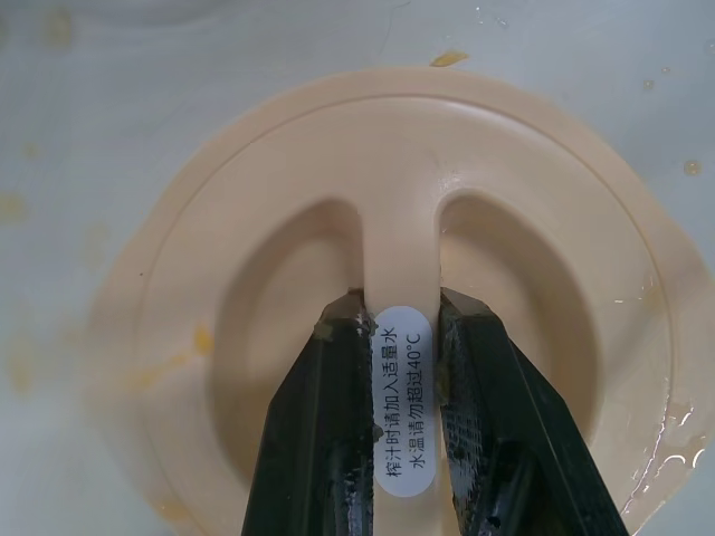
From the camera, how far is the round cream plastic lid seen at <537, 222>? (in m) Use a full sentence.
Looking through the camera, the round cream plastic lid seen at <537, 222> is about 0.097 meters away.

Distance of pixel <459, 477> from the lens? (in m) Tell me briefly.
In camera coordinates, pixel <459, 477> has a depth of 0.076 meters.

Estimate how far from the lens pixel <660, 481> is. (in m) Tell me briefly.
Looking through the camera, pixel <660, 481> is about 0.092 meters away.

